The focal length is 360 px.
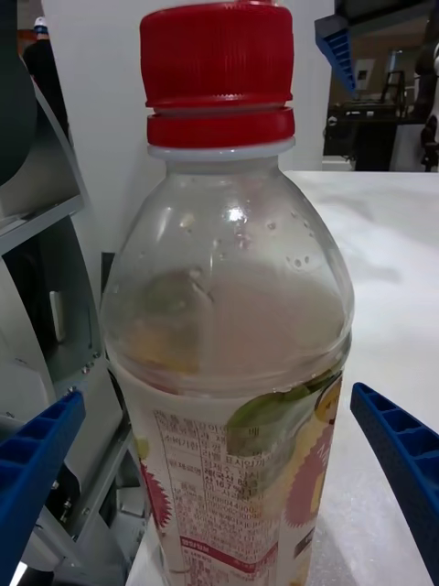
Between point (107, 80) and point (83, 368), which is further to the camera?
point (107, 80)

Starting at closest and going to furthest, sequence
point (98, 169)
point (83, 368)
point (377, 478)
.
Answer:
point (377, 478), point (83, 368), point (98, 169)

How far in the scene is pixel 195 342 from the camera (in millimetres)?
73

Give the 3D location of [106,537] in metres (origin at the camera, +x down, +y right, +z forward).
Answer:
(0.282, -0.127, 0.413)

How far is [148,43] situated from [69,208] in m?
0.271

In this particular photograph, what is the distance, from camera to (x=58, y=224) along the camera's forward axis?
320 mm

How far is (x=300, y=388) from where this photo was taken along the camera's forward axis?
0.079 metres

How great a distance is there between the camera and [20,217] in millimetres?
288

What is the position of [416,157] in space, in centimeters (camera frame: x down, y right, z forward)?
(-93.0, 134.8, 238.7)

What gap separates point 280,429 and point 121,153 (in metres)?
1.066

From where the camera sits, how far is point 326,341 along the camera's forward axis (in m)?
0.080

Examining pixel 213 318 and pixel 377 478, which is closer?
pixel 213 318

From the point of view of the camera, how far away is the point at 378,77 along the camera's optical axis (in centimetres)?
360.1

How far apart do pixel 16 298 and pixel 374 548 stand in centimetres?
25.5

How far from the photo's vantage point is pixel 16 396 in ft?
0.968

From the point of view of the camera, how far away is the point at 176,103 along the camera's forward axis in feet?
0.214

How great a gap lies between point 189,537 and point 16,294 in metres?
0.199

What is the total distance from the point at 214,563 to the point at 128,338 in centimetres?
8.8

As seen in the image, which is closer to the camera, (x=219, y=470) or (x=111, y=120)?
(x=219, y=470)

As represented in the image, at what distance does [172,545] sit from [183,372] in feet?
0.269

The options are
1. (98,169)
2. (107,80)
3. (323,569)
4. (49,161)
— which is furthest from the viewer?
(98,169)

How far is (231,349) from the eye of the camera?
0.238 ft

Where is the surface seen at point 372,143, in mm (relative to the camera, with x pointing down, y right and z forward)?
(-1130, 1165, 2644)
